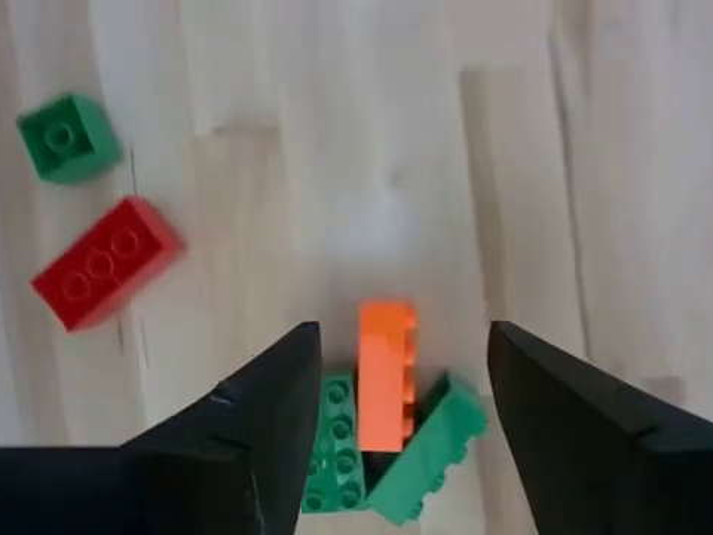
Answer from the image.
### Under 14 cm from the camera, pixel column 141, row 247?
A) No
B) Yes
A) No

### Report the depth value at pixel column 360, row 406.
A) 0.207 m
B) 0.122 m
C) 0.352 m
A) 0.207 m

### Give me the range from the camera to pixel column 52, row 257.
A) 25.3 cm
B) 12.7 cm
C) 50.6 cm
A) 25.3 cm

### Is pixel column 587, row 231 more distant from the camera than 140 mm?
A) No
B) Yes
B) Yes

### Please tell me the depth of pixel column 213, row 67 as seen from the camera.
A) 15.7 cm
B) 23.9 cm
B) 23.9 cm

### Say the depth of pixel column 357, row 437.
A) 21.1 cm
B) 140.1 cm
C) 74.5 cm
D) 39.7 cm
A) 21.1 cm

